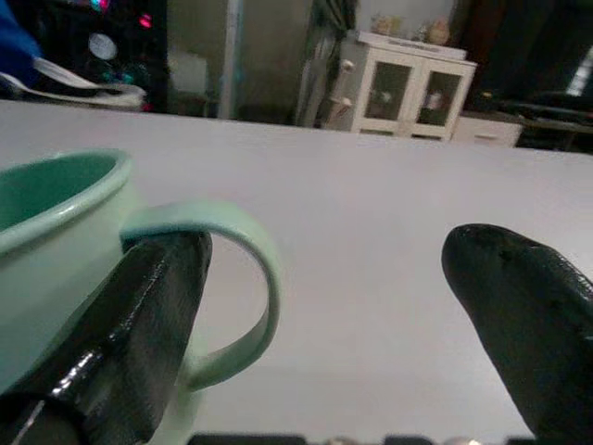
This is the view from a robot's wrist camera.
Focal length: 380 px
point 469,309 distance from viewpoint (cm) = 9
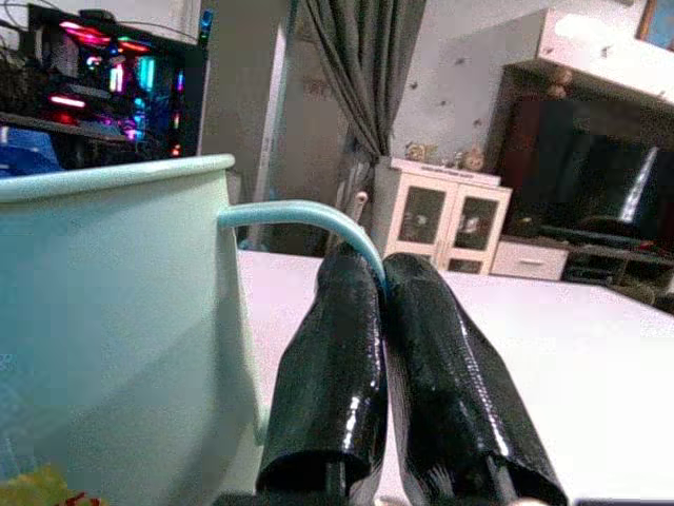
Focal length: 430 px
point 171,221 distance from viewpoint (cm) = 9
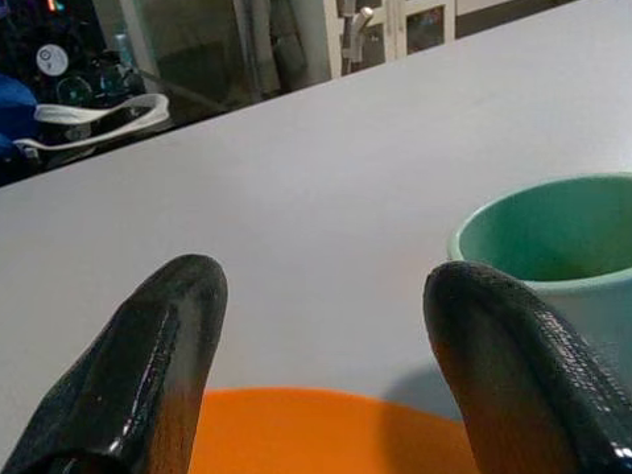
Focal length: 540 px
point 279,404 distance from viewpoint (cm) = 21
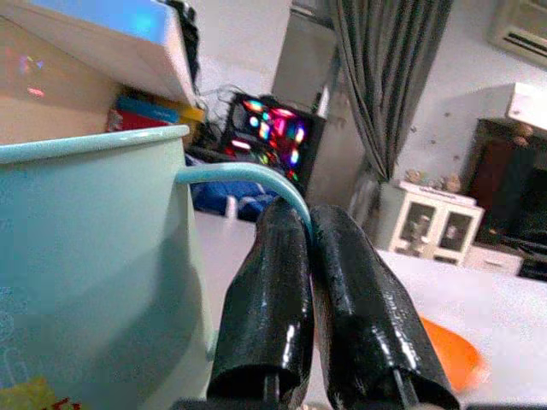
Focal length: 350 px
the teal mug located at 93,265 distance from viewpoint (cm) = 8
